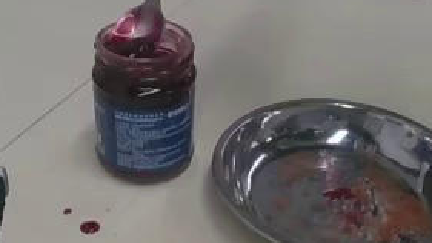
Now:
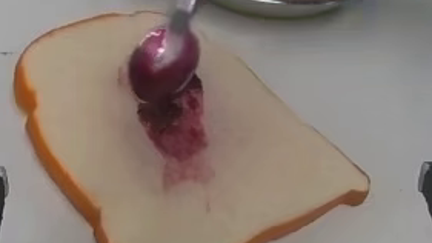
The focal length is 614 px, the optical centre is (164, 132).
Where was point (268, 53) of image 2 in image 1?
out of view
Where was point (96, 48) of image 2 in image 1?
out of view
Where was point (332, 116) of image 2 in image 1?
out of view
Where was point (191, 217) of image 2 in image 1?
out of view
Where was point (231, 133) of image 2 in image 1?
out of view
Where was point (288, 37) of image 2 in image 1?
out of view
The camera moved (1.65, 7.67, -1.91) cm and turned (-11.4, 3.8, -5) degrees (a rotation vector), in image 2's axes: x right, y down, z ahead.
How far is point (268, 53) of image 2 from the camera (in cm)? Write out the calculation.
Match in image 1: out of view, so can't triangulate
Depth by eye ~ 31.1 cm
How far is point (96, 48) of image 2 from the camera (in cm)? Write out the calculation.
Match in image 1: out of view, so can't triangulate
Depth by eye ~ 28.0 cm
